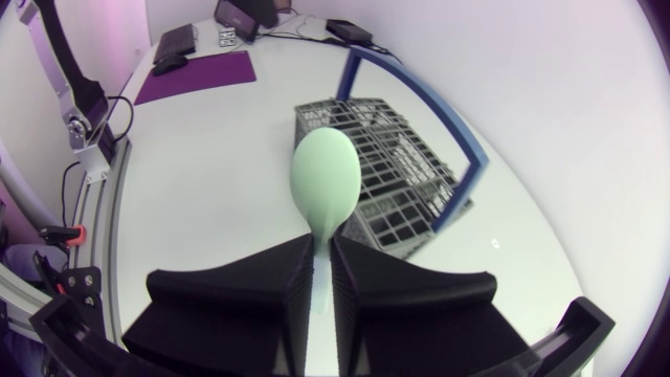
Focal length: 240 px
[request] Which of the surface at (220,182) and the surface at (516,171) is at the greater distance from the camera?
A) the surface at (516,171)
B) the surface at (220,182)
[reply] A) the surface at (516,171)
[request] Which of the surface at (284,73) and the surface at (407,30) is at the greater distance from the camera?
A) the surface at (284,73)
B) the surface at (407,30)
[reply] B) the surface at (407,30)
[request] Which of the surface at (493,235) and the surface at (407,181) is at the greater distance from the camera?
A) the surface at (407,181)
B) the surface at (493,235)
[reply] B) the surface at (493,235)
